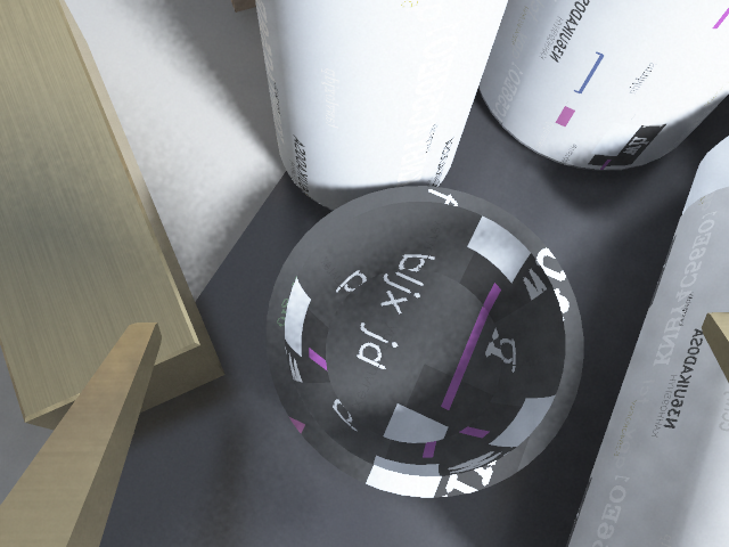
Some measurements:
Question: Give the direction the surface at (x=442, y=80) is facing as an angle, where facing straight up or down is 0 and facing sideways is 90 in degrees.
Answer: 90 deg

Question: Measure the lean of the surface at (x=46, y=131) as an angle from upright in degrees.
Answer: 90 deg

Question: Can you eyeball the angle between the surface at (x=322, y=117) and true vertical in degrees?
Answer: 0 deg

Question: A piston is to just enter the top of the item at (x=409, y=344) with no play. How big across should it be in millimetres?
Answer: 66 millimetres

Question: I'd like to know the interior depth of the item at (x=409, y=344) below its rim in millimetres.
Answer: 25 millimetres

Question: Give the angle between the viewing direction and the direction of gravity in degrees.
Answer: 19 deg

